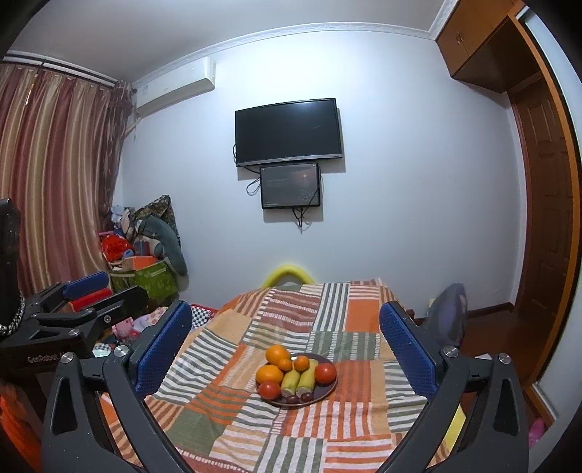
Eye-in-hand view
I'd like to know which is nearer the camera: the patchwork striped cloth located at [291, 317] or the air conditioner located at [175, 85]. The patchwork striped cloth.
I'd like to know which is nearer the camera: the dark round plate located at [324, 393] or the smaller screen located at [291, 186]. The dark round plate.
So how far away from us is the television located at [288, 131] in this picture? 53.6 in.
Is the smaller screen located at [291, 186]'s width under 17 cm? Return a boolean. False
